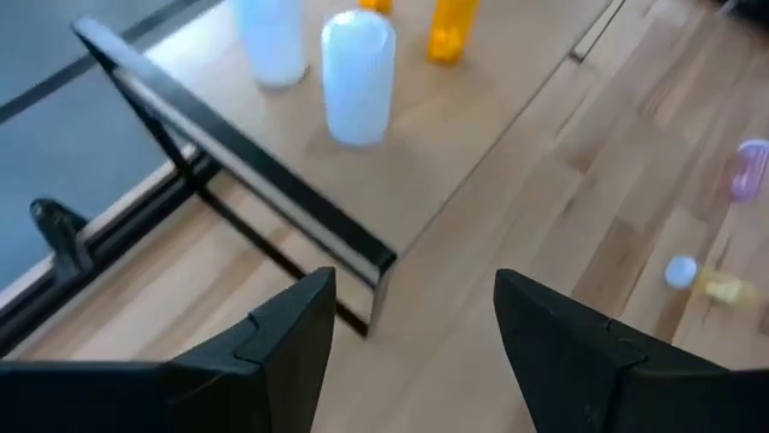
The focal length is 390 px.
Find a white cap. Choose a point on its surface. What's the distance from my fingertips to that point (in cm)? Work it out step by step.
Where the fingertips would meet: pixel (423, 287), depth ≈ 11.0 cm
White cap: pixel (681, 268), depth ≈ 34.0 cm
Ahead = object depth − fingertip depth = 34.0 − 11.0 = 23.0 cm
Right of the fingertips ≈ 25.0 cm
Down from the fingertips ≈ 2.4 cm
Distance = √(ahead² + right² + down²) = √(23.0² + 25.0² + 2.4²) = 34.1 cm
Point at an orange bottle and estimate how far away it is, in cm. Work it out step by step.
Position in the image: (445, 53)
Edges: (432, 25), (468, 33)
Size in pixels = √((468 − 432)² + (33 − 25)²) = 37 px
Actual size ≈ 2.1 cm
Distance = focal length × actual size ÷ size in pixels = 390 × 2.1 ÷ 37 = 22.1 cm
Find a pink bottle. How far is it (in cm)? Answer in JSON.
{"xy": [746, 162], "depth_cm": 39.9}
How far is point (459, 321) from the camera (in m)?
0.336
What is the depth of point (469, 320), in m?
0.336
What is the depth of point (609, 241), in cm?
36.6
